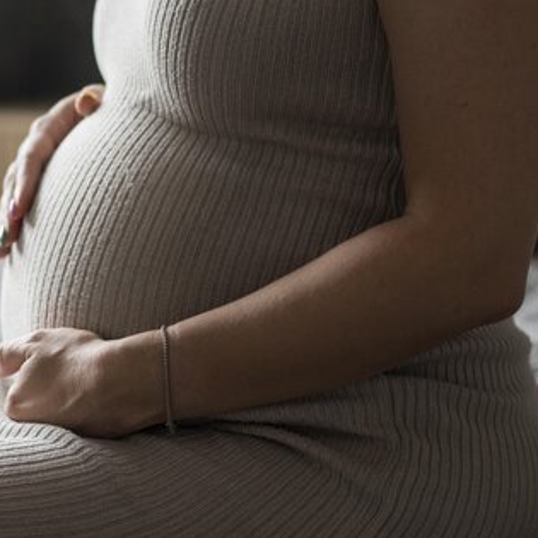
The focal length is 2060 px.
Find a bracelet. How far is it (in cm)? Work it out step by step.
Location: (166, 378)
Edge pixels: (163, 325), (169, 432)
Apparent size = √((169 - 163)² + (432 - 325)²) = 107 px
Physical size ≈ 6.3 cm
Distance = focal length × physical size / apparent size = 2060 × 6.3 / 107 = 121.3 cm
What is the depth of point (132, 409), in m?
1.21
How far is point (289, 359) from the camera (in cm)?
118.9
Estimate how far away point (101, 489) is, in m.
1.16
